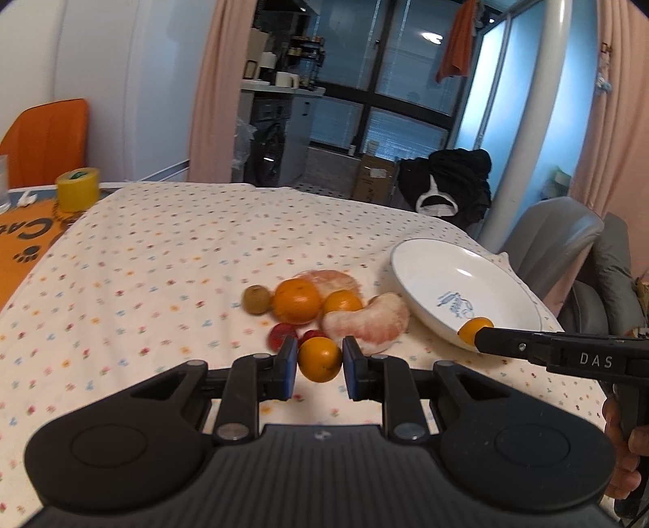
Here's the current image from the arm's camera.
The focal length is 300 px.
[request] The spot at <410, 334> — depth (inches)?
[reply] Roughly 11.3 inches from the viewpoint.
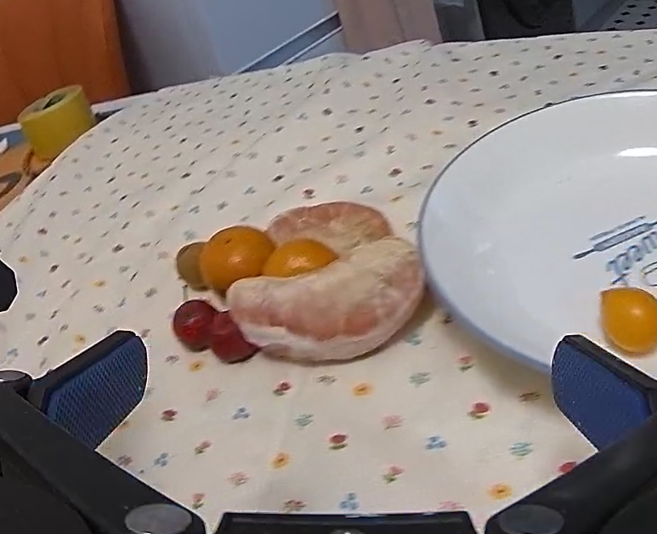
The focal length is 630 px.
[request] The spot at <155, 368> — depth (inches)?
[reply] Roughly 12.3 inches from the viewpoint.
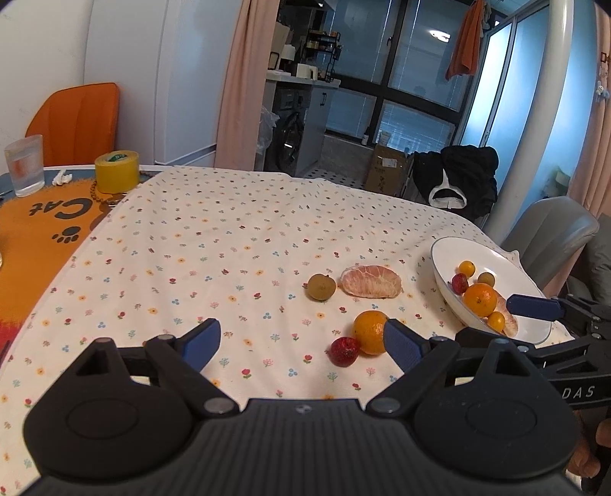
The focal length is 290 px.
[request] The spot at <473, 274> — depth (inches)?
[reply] Roughly 14.3 inches from the viewpoint.
